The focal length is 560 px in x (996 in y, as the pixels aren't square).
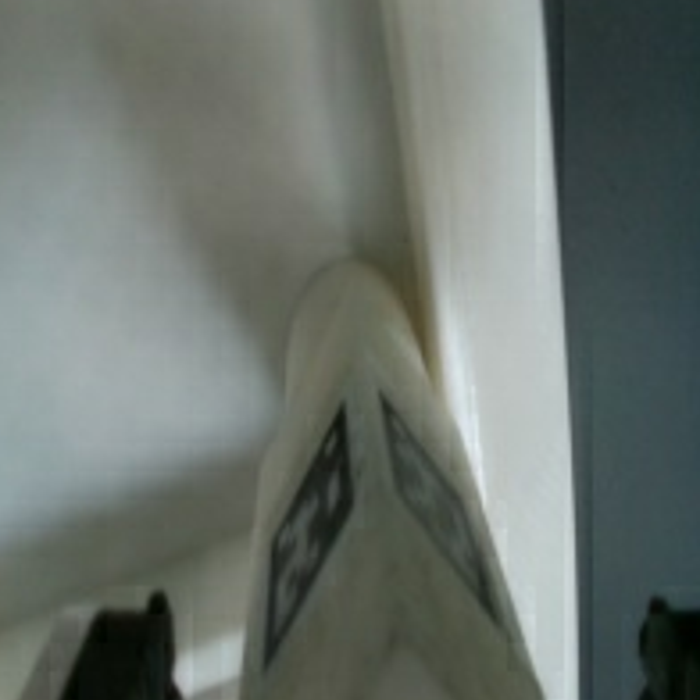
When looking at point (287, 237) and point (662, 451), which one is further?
point (662, 451)

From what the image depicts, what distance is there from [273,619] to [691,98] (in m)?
0.129

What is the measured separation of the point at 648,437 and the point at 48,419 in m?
0.162

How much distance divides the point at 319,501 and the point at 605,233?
99 millimetres

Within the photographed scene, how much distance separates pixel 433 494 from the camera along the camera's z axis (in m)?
0.087

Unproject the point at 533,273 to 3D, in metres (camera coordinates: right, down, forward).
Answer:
(0.039, -0.009, 0.117)

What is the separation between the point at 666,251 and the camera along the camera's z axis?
0.150 metres

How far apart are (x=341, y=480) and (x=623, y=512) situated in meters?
0.117

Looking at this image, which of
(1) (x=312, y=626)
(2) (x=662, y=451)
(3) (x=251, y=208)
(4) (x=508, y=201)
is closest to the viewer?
(1) (x=312, y=626)

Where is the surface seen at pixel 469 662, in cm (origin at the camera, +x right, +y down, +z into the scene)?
(1.4, 2.0, 6.5)

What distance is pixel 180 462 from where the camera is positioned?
0.486ft

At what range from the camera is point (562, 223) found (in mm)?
146

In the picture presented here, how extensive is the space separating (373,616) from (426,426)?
4.6 cm

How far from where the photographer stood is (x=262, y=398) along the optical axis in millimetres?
146

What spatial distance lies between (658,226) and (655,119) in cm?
1.6

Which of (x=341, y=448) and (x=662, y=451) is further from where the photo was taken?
(x=662, y=451)

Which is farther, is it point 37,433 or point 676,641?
point 37,433

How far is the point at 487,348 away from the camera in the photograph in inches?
4.72

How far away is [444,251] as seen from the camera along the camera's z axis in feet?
0.379

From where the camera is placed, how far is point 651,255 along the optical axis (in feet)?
0.491

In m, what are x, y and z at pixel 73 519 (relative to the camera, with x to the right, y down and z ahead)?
(-0.071, 0.025, 0.149)

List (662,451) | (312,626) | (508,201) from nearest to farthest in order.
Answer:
(312,626) → (508,201) → (662,451)

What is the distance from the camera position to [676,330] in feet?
0.508
